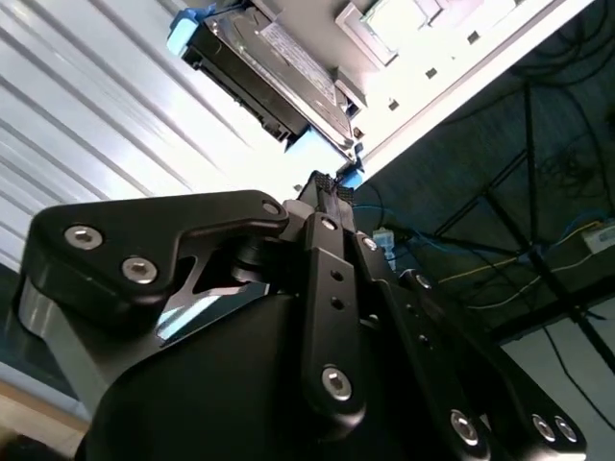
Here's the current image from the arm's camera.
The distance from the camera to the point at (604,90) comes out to 1075mm.
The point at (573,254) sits 1374mm from the camera.
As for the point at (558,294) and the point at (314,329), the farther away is the point at (558,294).
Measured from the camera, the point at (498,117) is 1125mm away.
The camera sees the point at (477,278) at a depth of 1454mm.
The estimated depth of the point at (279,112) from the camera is 188mm.
